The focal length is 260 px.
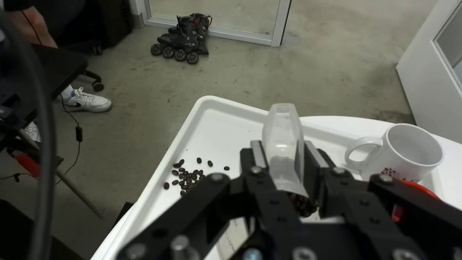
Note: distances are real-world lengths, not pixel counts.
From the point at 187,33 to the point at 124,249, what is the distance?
2.12 m

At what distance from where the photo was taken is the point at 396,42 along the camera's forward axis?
233.8 cm

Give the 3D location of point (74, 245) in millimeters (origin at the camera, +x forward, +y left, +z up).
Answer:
(1090, 643, -474)

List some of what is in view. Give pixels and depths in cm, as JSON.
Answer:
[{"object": "jug", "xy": [282, 134], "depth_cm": 17.6}]

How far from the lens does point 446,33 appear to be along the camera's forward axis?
1516mm

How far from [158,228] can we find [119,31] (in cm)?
227.1

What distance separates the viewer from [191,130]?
508 millimetres

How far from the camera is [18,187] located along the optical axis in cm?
121.9

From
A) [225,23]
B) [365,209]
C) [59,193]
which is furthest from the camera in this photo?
[225,23]

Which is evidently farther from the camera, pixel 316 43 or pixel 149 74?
pixel 316 43

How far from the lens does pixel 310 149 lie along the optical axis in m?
0.16

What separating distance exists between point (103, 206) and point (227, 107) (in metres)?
0.97

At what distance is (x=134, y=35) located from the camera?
2176 mm

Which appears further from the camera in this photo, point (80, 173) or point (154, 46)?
point (154, 46)

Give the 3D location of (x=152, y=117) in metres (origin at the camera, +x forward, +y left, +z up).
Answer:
(1.605, 0.476, 0.078)

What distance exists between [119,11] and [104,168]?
128.1cm

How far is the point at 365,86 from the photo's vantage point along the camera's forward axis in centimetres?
191.5

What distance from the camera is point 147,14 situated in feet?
7.42
